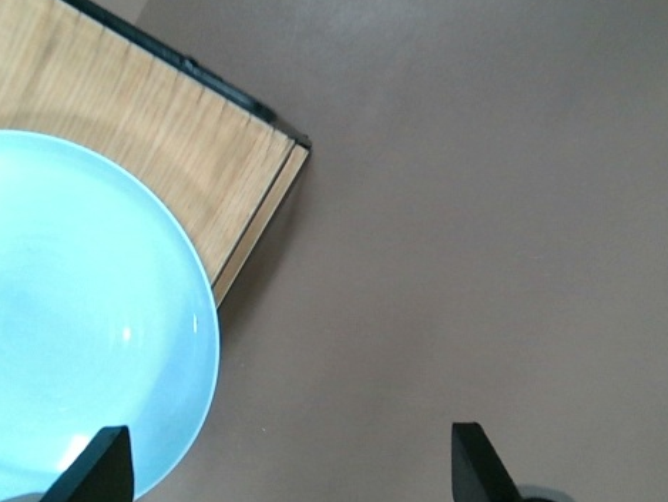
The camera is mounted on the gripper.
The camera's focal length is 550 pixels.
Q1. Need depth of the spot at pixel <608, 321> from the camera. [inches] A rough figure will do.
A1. approx. 17 in

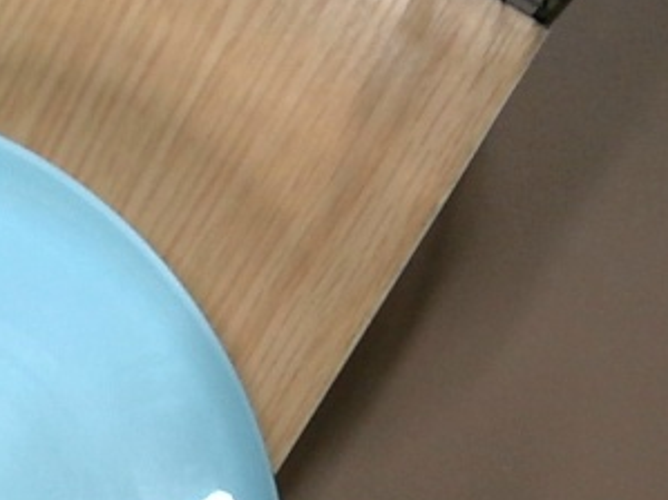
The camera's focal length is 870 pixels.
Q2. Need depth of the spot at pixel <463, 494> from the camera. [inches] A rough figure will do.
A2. approx. 13 in

